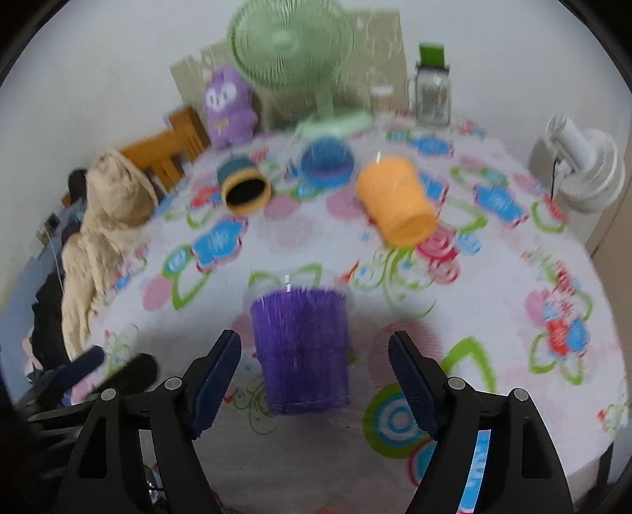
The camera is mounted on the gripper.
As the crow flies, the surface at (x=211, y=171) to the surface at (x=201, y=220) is 19 cm.
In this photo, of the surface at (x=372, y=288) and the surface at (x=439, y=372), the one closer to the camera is the surface at (x=439, y=372).
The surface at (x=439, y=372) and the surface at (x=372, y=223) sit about 20 cm from each other.
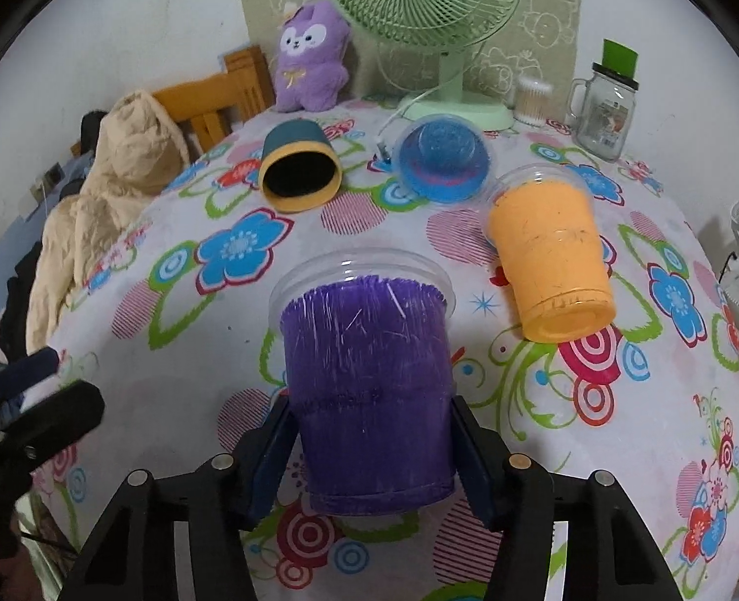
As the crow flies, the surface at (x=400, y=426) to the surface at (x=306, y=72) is 51 cm.
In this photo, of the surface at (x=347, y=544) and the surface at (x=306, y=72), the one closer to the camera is the surface at (x=347, y=544).
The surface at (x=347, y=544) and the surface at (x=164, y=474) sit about 11 cm from each other.
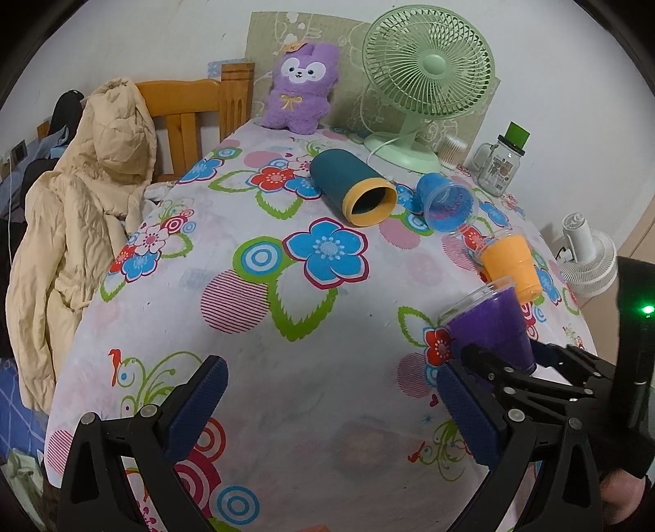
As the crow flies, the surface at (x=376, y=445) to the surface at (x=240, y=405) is 9 cm.
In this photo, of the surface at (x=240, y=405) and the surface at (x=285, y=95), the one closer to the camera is the surface at (x=240, y=405).
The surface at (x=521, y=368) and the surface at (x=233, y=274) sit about 25 cm from each other.
